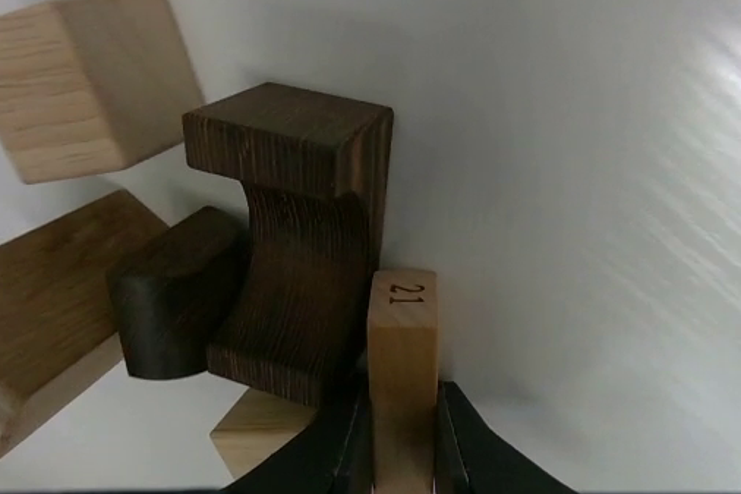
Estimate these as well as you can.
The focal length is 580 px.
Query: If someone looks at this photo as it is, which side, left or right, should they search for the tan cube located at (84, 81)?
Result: Left
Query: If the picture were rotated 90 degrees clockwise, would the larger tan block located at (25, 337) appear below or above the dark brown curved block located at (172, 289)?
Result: Above
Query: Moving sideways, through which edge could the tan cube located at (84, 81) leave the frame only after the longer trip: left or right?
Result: Right
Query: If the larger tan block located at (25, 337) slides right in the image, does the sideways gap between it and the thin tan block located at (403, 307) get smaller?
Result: Yes
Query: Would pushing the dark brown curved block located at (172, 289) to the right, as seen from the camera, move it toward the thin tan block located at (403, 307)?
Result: Yes
